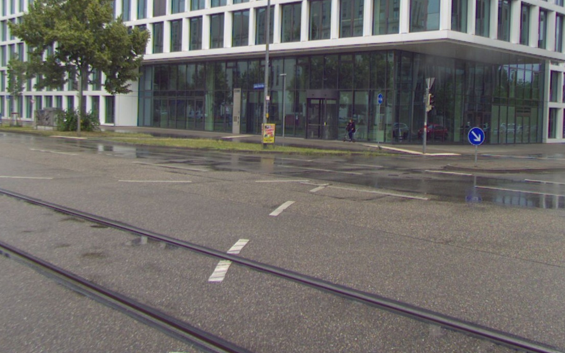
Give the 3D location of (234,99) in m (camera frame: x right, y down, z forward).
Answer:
(-4.12, -6.37, 43.23)

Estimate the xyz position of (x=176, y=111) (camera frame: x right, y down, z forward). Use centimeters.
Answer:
(-1041, -612, 4953)

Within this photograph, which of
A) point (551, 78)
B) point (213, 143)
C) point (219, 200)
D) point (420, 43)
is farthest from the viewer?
point (551, 78)

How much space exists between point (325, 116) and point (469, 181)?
24.2m

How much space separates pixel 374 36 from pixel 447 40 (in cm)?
458

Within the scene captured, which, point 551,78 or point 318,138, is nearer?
point 318,138

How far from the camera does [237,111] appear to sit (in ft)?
143

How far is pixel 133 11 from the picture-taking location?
49.3 m

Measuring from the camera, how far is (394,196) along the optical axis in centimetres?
1022

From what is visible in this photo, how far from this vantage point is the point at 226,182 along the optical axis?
36.8 ft

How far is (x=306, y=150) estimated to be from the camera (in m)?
24.0

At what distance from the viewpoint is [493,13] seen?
33.3m

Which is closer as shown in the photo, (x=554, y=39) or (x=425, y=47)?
(x=425, y=47)

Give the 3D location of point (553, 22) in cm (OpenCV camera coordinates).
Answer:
(2029, -1108, 3805)

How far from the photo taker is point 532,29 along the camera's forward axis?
36.6 metres

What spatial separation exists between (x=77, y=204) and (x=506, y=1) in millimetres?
34208

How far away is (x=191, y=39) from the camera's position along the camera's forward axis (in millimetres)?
45093

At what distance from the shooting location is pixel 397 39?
32.1 m

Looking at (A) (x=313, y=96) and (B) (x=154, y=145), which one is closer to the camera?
(B) (x=154, y=145)

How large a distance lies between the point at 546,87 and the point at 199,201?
4824cm

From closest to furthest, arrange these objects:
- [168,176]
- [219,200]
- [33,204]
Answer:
[33,204], [219,200], [168,176]

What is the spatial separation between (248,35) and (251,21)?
1.05m

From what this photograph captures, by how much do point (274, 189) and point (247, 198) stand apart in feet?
4.92
